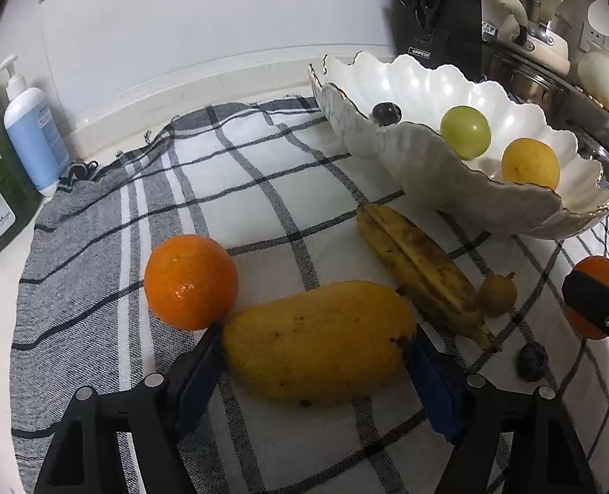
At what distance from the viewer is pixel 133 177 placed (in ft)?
0.69

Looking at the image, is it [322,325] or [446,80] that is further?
[446,80]

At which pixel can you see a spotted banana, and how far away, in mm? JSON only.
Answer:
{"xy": [424, 269], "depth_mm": 115}

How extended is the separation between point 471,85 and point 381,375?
1.160 feet

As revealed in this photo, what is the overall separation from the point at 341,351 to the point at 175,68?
36.8cm

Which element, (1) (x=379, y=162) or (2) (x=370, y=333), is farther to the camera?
(1) (x=379, y=162)

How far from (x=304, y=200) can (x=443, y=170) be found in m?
0.10

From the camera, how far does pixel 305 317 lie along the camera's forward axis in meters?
0.09

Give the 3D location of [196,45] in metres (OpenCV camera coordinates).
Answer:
(-0.140, -0.258, 0.255)

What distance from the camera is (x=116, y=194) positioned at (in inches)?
7.78

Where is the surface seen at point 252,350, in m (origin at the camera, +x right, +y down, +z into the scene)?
(-0.019, 0.036, 0.089)

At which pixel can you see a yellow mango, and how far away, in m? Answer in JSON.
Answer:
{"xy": [318, 339], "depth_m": 0.086}

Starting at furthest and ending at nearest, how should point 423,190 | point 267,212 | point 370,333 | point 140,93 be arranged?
point 140,93, point 267,212, point 423,190, point 370,333

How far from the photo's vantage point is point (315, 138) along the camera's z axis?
0.771 feet

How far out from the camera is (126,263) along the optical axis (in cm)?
15.0

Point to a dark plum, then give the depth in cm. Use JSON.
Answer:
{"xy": [533, 361], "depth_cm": 9.1}

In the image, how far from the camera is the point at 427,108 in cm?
26.5

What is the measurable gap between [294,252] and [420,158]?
0.277ft

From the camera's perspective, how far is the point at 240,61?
0.30m

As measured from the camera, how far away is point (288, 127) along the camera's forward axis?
24.9 cm

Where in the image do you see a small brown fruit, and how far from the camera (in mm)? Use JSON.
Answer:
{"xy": [499, 294], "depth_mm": 113}
